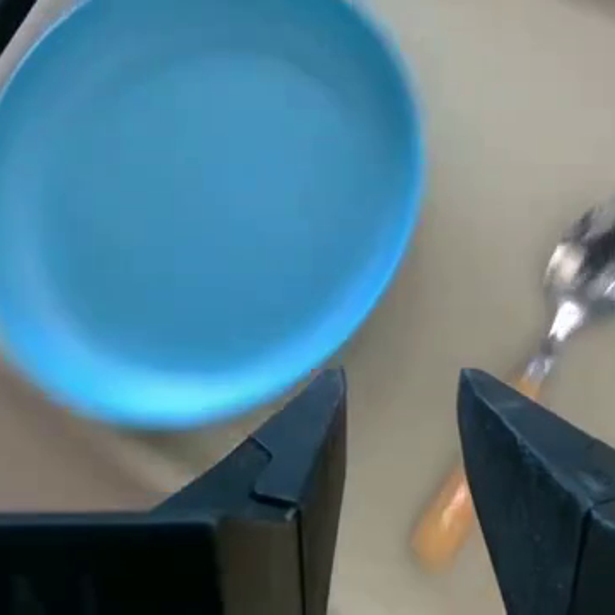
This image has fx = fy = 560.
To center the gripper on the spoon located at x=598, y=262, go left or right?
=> For the spoon located at x=598, y=262, it's right.
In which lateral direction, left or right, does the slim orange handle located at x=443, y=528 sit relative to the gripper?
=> Right for the slim orange handle located at x=443, y=528.
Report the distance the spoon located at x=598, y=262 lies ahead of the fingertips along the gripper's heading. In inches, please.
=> It's 6.6 in.
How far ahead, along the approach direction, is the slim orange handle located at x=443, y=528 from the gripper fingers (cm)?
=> About 11.8 cm along the axis.
